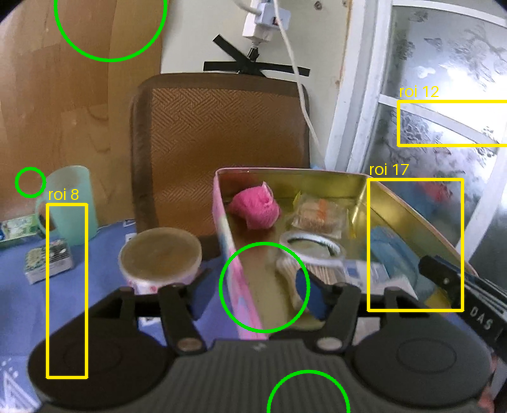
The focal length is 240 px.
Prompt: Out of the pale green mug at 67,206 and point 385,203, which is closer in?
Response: The pale green mug at 67,206

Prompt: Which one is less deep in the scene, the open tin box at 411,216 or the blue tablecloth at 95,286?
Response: The blue tablecloth

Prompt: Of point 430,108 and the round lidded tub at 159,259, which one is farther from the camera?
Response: Point 430,108

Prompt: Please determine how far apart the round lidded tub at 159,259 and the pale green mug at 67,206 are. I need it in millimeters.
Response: 188 mm

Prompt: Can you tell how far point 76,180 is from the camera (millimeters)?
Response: 254 mm

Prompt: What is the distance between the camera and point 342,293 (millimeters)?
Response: 90 mm

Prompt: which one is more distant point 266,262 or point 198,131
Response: Point 198,131

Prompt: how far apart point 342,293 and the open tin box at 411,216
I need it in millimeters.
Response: 329 mm

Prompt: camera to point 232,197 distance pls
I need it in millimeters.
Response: 366 mm

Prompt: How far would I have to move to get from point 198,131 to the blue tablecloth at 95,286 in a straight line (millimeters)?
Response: 284 mm

